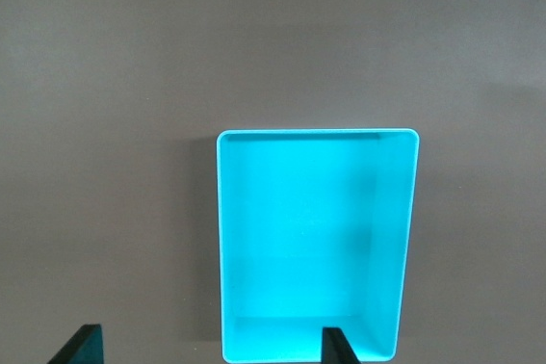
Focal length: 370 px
Is it a move to the right to line the TCP up with the turquoise bin at <316, 202>?
Yes
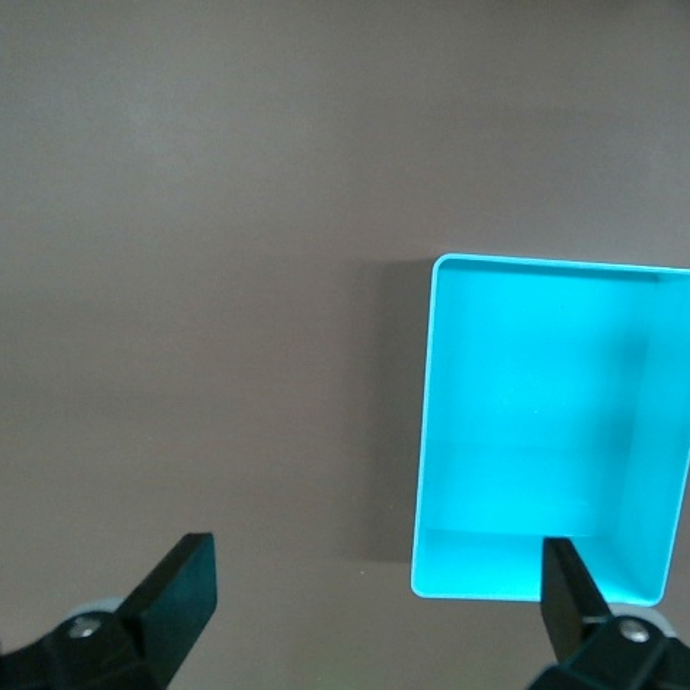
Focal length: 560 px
Is it a move to the right to line the TCP up with the turquoise bin at <568, 365>?
Yes
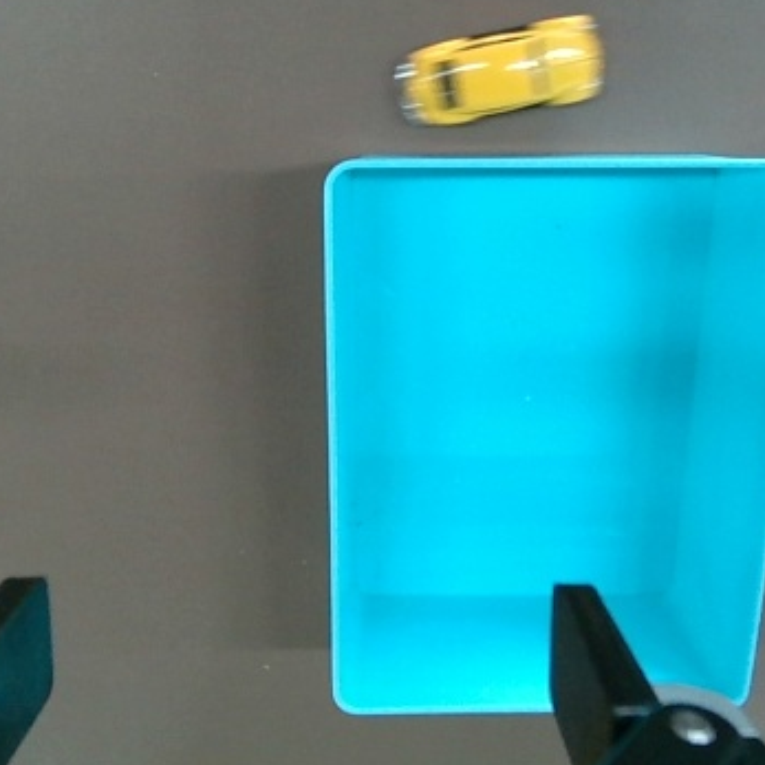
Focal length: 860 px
Is it a move to the right to line the TCP up with the turquoise bin at <563, 333>?
Yes
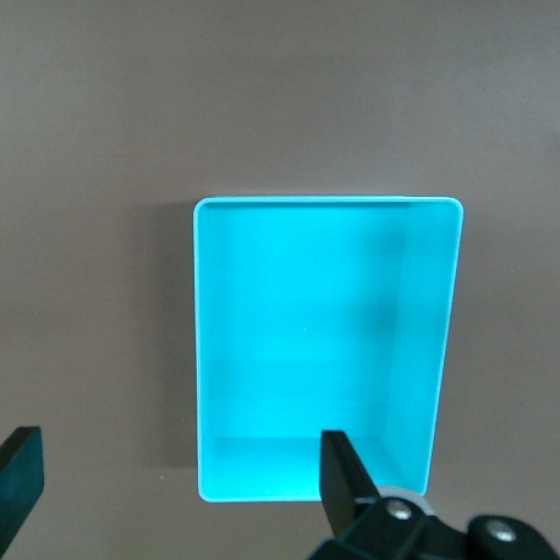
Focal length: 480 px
Is it a move to the right to line the TCP up with the turquoise bin at <324, 294>?
Yes
